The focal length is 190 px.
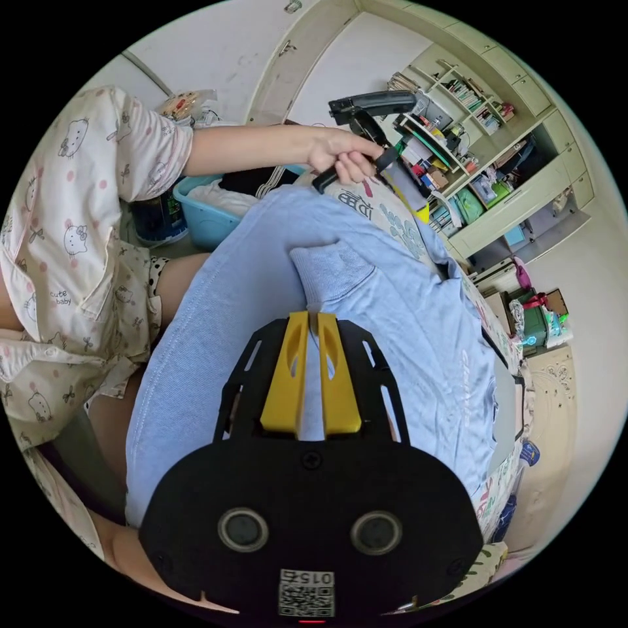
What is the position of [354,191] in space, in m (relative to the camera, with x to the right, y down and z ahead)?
(0.123, -0.365, 0.457)

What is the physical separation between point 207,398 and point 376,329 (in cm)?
23.4

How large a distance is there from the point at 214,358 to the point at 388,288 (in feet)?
0.931

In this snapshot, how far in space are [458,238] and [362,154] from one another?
299.3 centimetres

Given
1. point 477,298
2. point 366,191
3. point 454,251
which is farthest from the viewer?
point 454,251

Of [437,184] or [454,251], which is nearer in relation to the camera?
[437,184]

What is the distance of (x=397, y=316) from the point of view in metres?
0.295

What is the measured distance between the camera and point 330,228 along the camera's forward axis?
1.011 feet

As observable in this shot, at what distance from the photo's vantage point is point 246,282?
0.695ft

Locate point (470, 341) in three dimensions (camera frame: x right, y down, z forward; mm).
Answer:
(492, 72, 448)

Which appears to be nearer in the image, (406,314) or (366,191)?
(406,314)

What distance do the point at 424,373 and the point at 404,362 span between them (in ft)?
0.192

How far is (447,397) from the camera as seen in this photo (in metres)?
0.293

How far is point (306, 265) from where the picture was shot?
24.3 cm

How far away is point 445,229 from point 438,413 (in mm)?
3016

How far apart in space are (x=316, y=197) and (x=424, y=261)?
40.9 centimetres

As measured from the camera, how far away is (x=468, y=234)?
1.996 metres

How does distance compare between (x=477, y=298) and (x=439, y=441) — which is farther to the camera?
(x=477, y=298)

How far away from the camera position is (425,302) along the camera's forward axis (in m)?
0.357

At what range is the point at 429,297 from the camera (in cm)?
37.2

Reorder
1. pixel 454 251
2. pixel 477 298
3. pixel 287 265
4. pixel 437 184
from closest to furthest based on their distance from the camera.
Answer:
pixel 287 265 → pixel 477 298 → pixel 437 184 → pixel 454 251

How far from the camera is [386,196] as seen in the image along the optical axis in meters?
0.575

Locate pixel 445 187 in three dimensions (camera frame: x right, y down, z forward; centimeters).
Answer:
(177.5, -174.4, 171.2)
